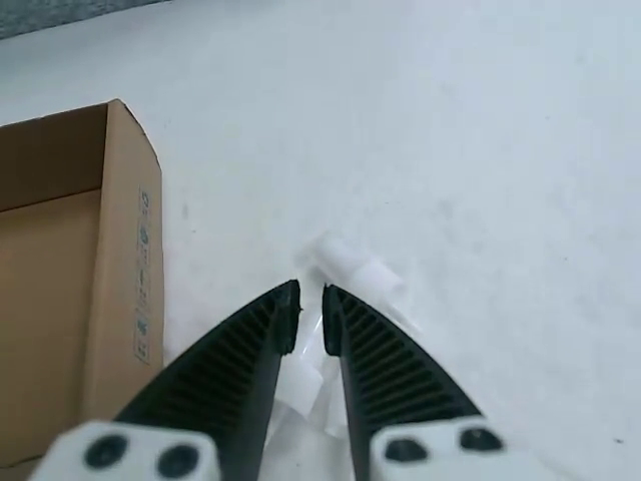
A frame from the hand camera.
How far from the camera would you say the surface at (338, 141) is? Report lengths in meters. roughly 0.259 m
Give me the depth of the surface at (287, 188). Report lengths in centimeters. roughly 24.2 cm
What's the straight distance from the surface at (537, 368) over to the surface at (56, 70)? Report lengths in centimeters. roughly 35.6 cm
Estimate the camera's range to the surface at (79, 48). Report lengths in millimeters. roughly 337 mm
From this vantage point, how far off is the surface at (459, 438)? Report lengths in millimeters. roughly 77 mm
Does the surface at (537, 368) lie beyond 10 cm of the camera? yep
